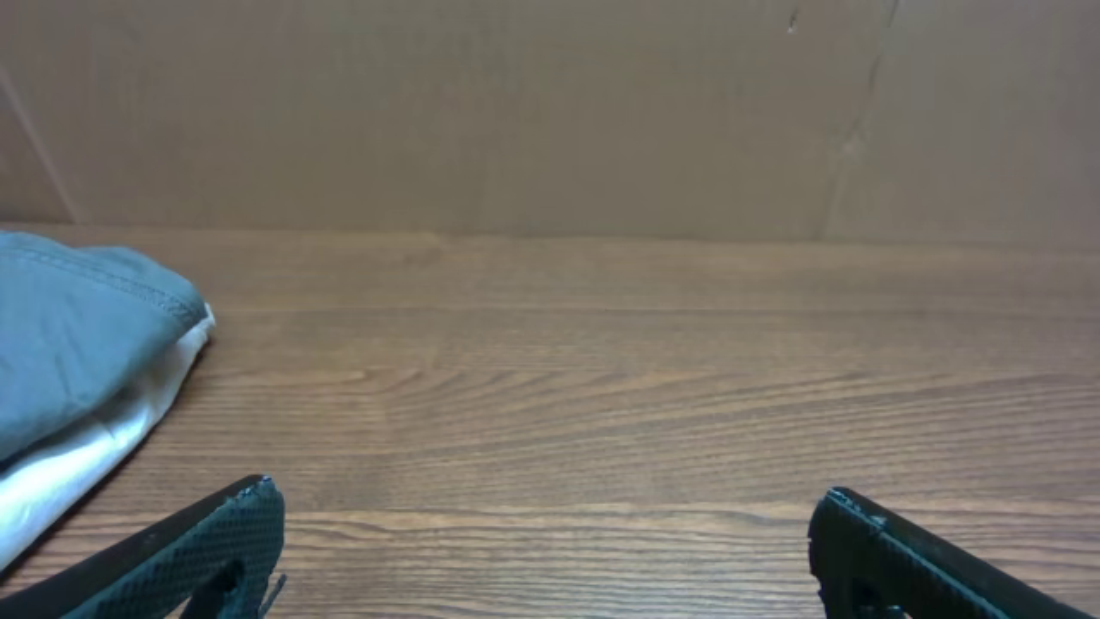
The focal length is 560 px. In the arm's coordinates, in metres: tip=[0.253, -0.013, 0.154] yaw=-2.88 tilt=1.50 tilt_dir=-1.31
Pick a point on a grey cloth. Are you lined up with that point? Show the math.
Grey cloth: at (97, 308)
Going straight down, the gripper lands: below the picture
Offset right in the picture ≈ -0.240 m
Offset up in the picture ≈ 0.190 m
Picture right, in the arm's axes = (cos(yaw), sin(yaw)) = (cos(-2.88), sin(-2.88)) = (-0.966, -0.259)
Picture up, in the arm's axes = (-sin(yaw), cos(yaw)) = (0.259, -0.966)
Move = offset right × picture right + offset up × picture up = -0.240 × (-0.966, -0.259) + 0.190 × (0.259, -0.966) = (0.281, -0.121) m
Goal = tip + move = (0.253, -0.013) + (0.281, -0.121) = (0.534, -0.134) m
Distance to move = √(0.281² + (-0.121)²) = 0.306 m
Lined up (within 0.02 m)? 0.306 ≥ 0.02, so no
